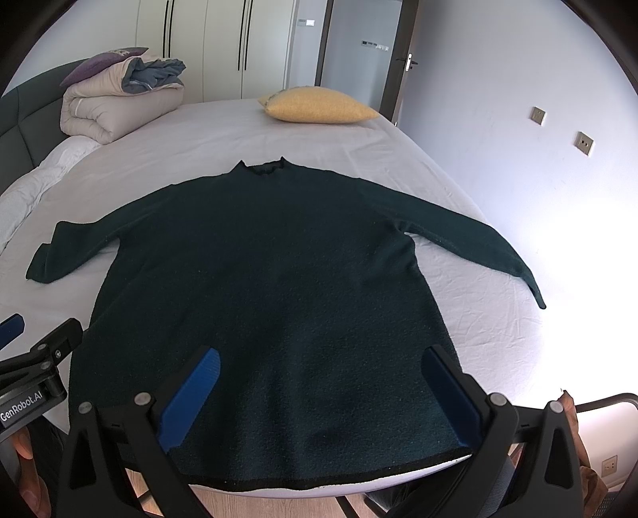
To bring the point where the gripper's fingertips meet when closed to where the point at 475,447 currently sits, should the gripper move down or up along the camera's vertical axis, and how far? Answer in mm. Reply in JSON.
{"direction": "down", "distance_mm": 20}

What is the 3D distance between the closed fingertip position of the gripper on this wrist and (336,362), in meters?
0.103

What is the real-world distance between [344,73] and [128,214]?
287.5 centimetres

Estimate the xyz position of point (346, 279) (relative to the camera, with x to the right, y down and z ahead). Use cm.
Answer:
(3.2, -0.1, 29.2)

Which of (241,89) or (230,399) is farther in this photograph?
(241,89)

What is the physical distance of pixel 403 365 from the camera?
0.227 meters

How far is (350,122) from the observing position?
76.5 centimetres

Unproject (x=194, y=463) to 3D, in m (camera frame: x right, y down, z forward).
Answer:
(-0.105, 0.154, 0.143)

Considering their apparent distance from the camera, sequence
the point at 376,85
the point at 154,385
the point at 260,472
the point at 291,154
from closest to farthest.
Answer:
1. the point at 260,472
2. the point at 154,385
3. the point at 291,154
4. the point at 376,85

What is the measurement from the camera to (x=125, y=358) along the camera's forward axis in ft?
0.622

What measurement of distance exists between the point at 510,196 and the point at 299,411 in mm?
1573

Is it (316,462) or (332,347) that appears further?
(332,347)

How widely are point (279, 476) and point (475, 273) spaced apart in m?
0.365

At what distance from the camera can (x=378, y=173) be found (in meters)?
0.520

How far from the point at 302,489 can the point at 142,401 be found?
16.0 centimetres

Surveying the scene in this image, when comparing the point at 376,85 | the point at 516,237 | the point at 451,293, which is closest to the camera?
the point at 451,293

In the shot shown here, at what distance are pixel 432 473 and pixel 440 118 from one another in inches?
80.06

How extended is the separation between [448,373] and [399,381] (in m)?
0.145

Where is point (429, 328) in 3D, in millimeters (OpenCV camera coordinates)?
(124, 55, 255)

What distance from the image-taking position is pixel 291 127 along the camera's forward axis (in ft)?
2.365

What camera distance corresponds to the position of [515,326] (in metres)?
0.269

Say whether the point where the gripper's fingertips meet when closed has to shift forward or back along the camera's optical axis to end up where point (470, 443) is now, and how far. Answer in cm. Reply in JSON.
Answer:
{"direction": "back", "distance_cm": 6.9}

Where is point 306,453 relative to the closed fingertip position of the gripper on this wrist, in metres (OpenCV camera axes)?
(-0.012, 0.105, 0.036)

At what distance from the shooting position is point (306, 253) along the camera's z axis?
0.316 metres

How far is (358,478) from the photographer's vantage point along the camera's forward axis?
0.157 m

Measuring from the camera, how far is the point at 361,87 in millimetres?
2126

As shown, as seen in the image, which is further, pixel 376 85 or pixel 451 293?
pixel 376 85
